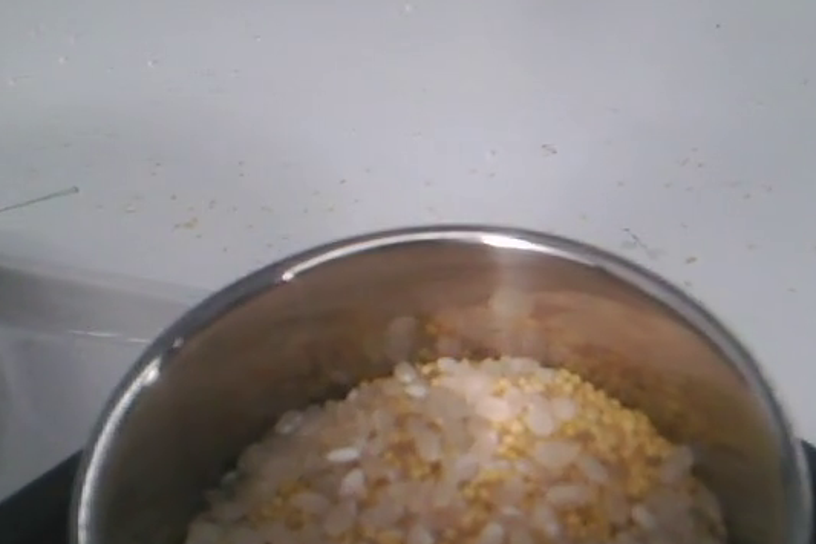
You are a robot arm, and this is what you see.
Tell me how much farther the gripper must advance to line up with the white tray @ (x=65, y=331).
A. 0.021 m B. 0.052 m C. 0.082 m D. 0.033 m
C.

how far is the white tray @ (x=65, y=331) off the gripper centerline, left or right?
A. left by 0.098 m B. right by 0.098 m
A.

